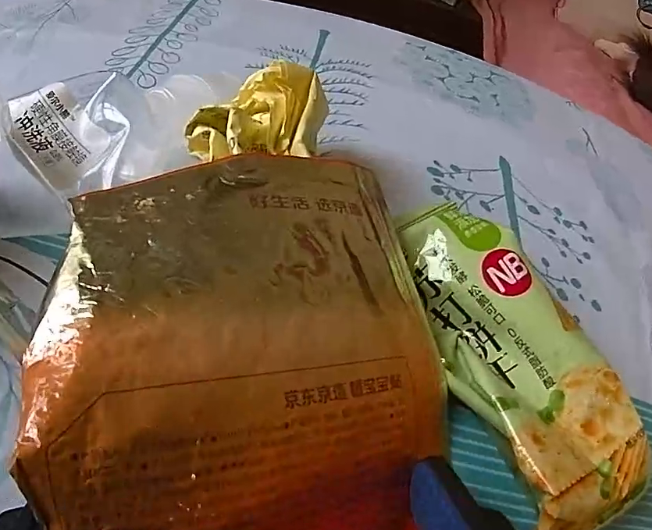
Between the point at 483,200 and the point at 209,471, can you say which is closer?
the point at 209,471

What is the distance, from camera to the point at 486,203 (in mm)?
192

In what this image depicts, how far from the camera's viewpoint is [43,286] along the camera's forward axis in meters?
0.13

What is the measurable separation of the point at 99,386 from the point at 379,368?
0.06 meters

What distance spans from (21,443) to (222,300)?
0.152ft

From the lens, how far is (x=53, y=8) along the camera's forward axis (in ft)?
0.82

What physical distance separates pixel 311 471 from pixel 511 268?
0.09 meters

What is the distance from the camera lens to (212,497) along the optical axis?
0.249 feet

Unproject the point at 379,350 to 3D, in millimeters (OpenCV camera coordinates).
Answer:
(11, 18, 100)

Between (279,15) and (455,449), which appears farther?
(279,15)

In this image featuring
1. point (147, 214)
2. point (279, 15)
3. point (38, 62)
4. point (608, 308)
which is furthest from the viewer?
point (279, 15)

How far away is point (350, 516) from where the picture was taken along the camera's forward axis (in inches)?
3.55

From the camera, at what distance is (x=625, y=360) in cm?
16.1

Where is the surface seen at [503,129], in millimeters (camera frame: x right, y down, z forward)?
(93, -71, 231)

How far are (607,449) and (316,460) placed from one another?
0.09 m

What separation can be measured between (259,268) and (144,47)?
189mm

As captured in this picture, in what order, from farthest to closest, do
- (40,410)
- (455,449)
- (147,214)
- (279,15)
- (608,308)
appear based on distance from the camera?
(279,15), (608,308), (455,449), (147,214), (40,410)

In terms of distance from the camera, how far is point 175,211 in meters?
0.10

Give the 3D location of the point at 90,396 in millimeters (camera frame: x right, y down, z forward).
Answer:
(-38, 21, 70)

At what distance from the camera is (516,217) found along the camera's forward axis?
19.2 centimetres

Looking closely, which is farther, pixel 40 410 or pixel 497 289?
pixel 497 289

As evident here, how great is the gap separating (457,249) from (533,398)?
0.05 meters

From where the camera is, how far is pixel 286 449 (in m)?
0.08
